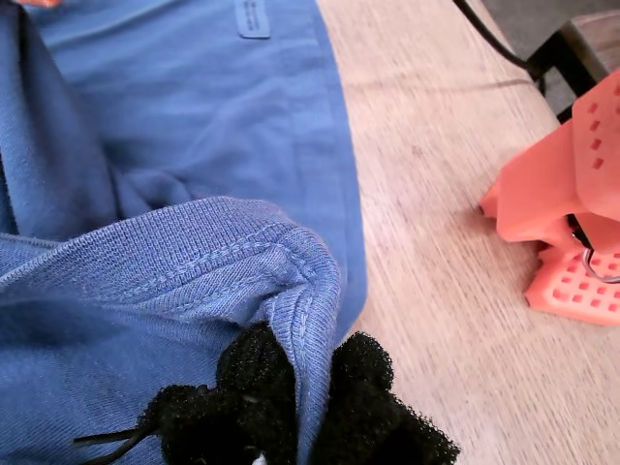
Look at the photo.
### distance from camera to pixel x=273, y=96?
It's about 21.7 centimeters away.

### Compute the depth of pixel x=561, y=257 in camera coordinates.
Looks like 18.3 centimeters.

### Less than 10 centimeters between the lens and pixel x=309, y=75? (yes/no)
no

